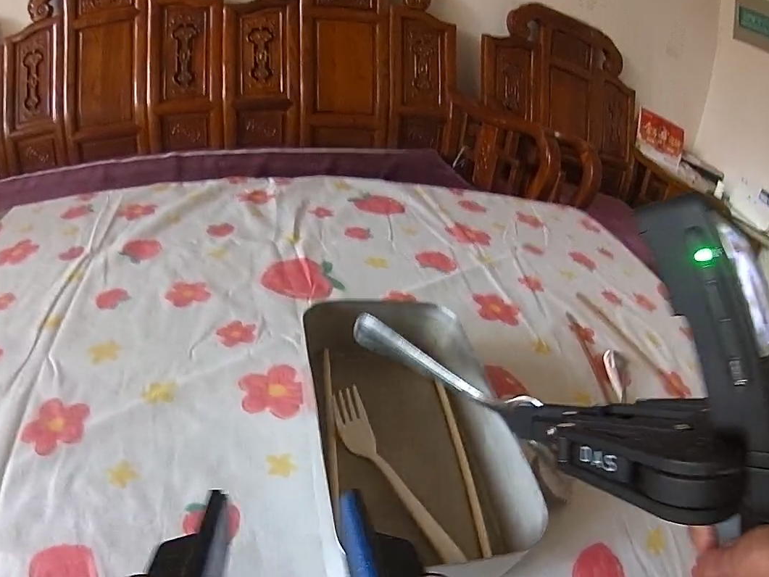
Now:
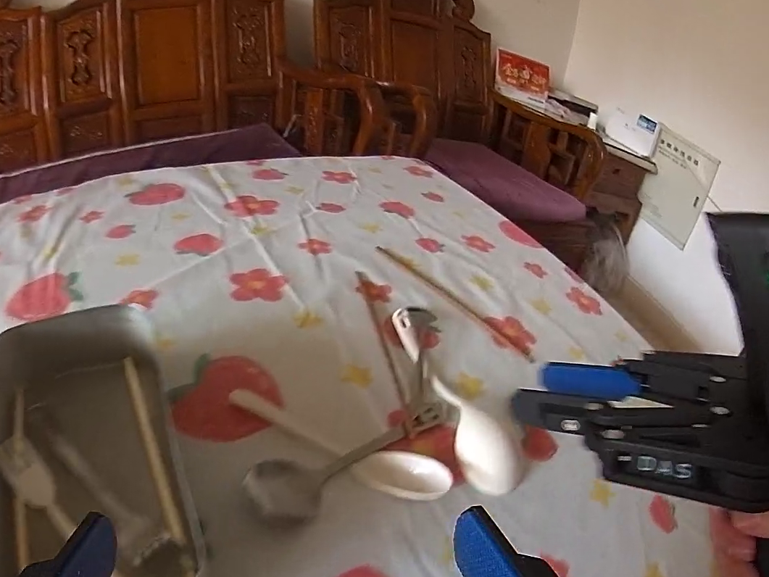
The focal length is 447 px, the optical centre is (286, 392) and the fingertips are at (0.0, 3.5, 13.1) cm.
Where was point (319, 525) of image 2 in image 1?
[571, 508]
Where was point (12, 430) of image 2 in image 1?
[326, 391]
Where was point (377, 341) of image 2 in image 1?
[592, 374]
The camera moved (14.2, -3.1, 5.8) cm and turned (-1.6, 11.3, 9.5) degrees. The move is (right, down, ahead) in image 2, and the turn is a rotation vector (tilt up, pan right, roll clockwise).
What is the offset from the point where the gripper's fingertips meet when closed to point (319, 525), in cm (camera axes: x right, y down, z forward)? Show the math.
Match in image 1: (571, 508)
Lens distortion: too large to triangulate
Depth ≈ 24.8 cm
Right of the camera ≈ 1.9 cm
Down from the camera ≈ 7.6 cm
Offset = (right, down, depth) - fingertips = (1.9, 7.6, 24.8) - (0.0, 3.5, 13.1) = (1.9, 4.1, 11.7) cm
Would closing now pinch that exact spot? no
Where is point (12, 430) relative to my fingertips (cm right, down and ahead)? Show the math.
Match in image 1: (326, 391)
Lens distortion: too large to triangulate
Depth ≈ 26.4 cm
Right of the camera ≈ -18.7 cm
Down from the camera ≈ 2.6 cm
Offset = (right, down, depth) - fingertips = (-18.7, 2.6, 26.4) - (0.0, 3.5, 13.1) = (-18.7, -0.9, 13.3) cm
Would closing now pinch that exact spot? no
